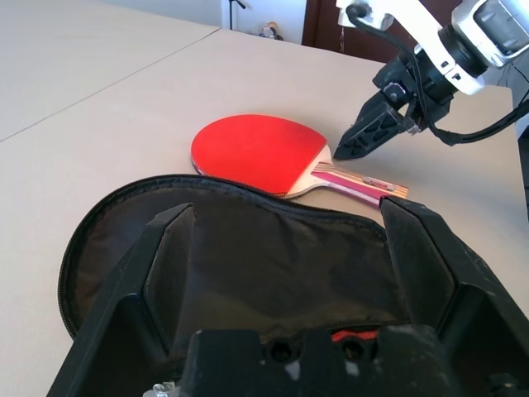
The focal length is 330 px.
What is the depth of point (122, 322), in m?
0.076
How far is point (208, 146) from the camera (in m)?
0.397
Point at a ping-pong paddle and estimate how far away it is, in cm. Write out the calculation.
Location: (274, 155)
Edge pixels: (198, 133), (406, 193)
Size in pixels = √((406 - 198)² + (193 - 133)²) = 216 px
Actual size ≈ 25.4 cm
Distance from the camera = focal length · actual size / size in pixels = 330 · 25.4 / 216 = 38.8 cm
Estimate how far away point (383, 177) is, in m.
0.395
